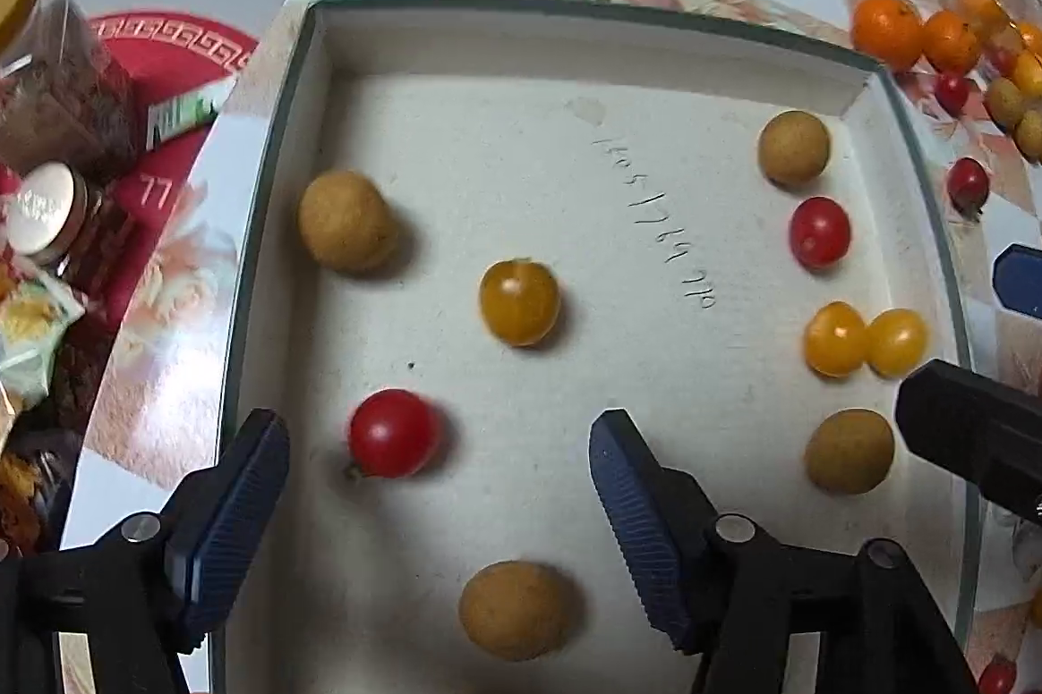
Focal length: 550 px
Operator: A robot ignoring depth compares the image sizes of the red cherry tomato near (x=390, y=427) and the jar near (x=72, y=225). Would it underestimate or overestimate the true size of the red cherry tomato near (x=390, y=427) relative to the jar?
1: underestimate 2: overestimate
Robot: 2: overestimate
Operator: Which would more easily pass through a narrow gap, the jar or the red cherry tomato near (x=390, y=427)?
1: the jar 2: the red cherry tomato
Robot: 2: the red cherry tomato
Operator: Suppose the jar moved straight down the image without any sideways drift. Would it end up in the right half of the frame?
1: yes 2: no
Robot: 2: no
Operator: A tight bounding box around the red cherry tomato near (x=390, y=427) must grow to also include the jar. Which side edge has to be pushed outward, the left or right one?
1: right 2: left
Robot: 2: left
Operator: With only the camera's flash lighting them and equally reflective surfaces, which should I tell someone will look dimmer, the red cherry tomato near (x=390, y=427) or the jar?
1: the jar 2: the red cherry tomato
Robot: 1: the jar
